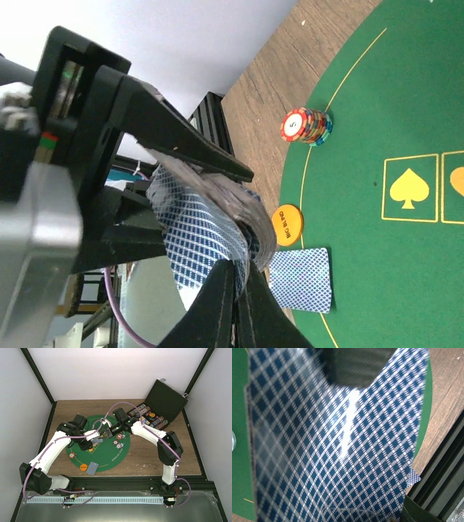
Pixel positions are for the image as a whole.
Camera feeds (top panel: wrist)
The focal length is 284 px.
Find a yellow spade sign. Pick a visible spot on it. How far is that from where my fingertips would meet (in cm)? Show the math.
Where the fingertips would meet: at (235, 275), depth ≈ 9.5 cm
Yellow spade sign: at (408, 190), depth ≈ 23.8 cm
Ahead = object depth - fingertip depth = 23.8 - 9.5 = 14.3 cm
Right of the fingertips ≈ 15.0 cm
Down from the fingertips ≈ -2.0 cm
Distance = √(ahead² + right² + down²) = √(14.3² + 15.0² + (-2.0)²) = 20.8 cm
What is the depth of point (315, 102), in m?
0.35
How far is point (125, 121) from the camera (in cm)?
10.8
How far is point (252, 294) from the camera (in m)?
0.07
